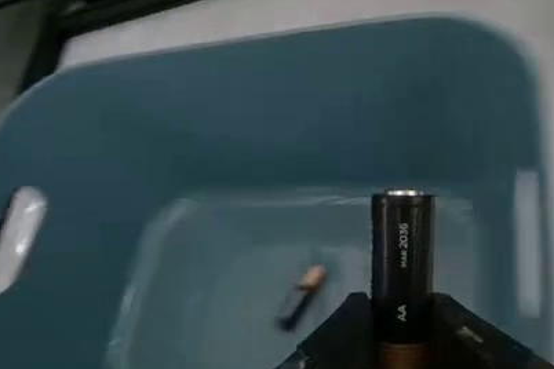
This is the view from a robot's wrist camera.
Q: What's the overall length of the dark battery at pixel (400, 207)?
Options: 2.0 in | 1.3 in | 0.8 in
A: 1.3 in
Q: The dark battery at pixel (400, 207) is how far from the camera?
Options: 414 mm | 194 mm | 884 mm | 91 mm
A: 91 mm
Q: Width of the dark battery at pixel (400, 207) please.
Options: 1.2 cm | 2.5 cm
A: 1.2 cm
